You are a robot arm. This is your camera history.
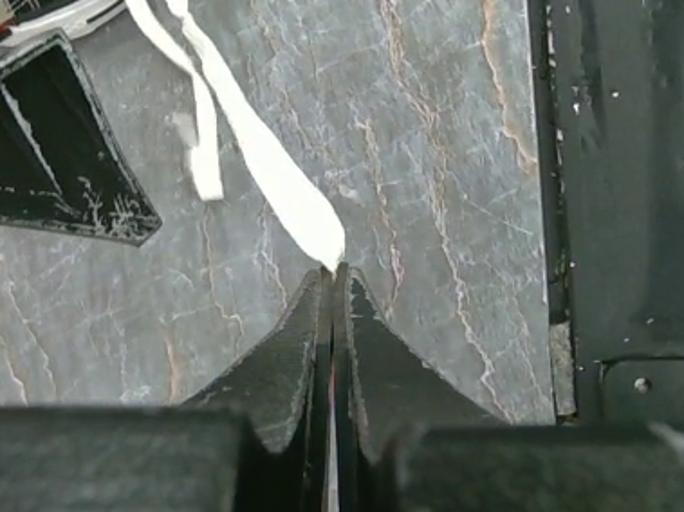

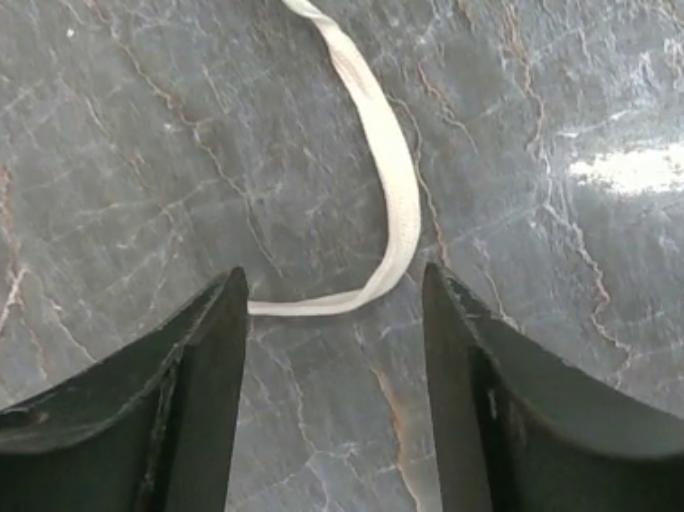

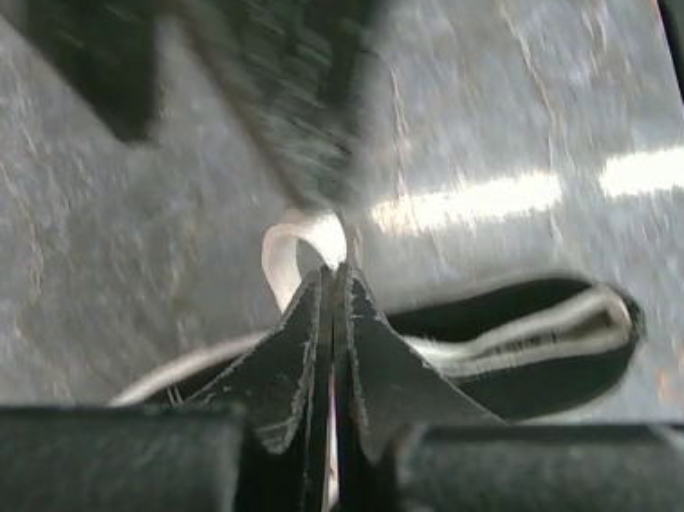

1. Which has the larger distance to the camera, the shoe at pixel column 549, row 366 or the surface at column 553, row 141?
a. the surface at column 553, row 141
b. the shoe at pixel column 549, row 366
a.
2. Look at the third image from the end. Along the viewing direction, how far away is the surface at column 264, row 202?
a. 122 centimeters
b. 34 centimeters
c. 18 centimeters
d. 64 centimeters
b.
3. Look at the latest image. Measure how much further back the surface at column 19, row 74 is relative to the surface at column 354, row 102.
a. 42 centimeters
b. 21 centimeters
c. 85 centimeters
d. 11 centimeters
b.
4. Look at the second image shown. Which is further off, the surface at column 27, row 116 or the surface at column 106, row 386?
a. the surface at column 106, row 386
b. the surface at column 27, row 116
b.
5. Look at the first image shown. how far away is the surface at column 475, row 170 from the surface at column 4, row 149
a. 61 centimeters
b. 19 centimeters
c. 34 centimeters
b.
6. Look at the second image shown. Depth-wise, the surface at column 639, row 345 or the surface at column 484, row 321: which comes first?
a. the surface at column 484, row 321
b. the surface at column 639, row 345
a.
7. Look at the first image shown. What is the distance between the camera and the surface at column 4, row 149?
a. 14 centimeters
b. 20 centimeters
b.
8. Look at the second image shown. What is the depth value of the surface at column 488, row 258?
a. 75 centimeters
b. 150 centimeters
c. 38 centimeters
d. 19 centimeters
d.
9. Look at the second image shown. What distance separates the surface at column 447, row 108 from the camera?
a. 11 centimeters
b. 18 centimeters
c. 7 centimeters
b.
